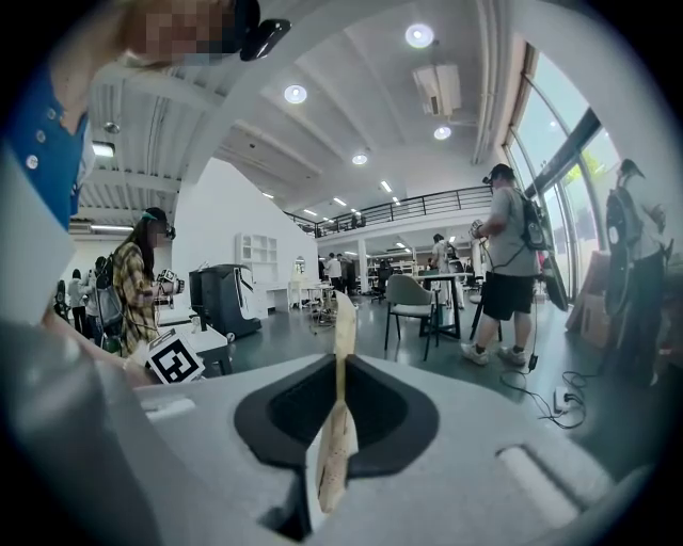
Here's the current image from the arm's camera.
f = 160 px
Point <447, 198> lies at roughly 491 cm from the camera.
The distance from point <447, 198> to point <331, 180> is 523 cm.
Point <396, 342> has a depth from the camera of 174 cm.
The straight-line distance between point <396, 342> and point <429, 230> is 537 cm.
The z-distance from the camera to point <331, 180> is 716 cm.
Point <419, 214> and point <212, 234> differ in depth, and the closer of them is point <212, 234>.
